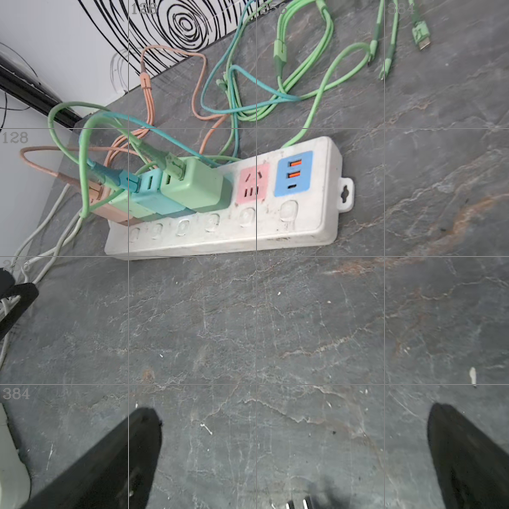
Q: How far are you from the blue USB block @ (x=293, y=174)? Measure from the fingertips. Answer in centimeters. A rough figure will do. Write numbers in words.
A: eighteen centimetres
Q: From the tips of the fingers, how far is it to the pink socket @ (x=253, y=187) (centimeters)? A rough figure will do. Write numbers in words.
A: nineteen centimetres
